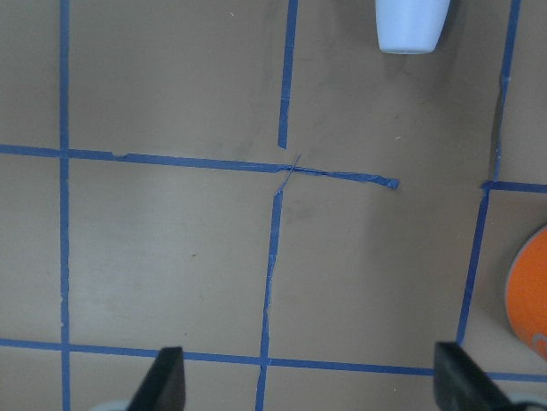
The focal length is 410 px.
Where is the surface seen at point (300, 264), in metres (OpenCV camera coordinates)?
(0.032, 0.070, 0.487)

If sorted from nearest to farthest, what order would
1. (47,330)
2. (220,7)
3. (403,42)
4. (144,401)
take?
1. (144,401)
2. (403,42)
3. (220,7)
4. (47,330)

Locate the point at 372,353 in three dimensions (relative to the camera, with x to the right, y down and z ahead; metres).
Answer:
(0.122, 0.182, 0.506)

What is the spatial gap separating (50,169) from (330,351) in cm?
39.2

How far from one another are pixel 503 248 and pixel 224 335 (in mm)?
348

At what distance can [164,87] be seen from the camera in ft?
1.48

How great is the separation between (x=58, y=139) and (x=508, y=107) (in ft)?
1.65

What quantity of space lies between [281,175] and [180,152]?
11.7 centimetres

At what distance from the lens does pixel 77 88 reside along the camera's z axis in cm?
45.2

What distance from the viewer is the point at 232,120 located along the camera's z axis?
0.46m

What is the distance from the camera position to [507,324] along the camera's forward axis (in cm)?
50.0

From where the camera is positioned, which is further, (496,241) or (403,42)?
(496,241)

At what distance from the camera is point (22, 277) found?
0.49 m

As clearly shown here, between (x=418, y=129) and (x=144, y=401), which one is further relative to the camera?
(x=418, y=129)

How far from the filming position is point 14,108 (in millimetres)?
456

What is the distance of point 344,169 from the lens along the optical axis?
0.47 metres

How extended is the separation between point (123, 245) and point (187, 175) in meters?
0.11

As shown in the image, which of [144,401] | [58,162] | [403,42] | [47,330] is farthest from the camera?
[47,330]

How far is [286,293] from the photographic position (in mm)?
492

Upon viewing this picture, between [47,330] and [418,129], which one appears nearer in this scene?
[418,129]

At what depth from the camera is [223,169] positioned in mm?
467

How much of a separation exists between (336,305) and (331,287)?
2.5 cm

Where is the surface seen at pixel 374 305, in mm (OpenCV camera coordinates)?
(122, 121, 495)
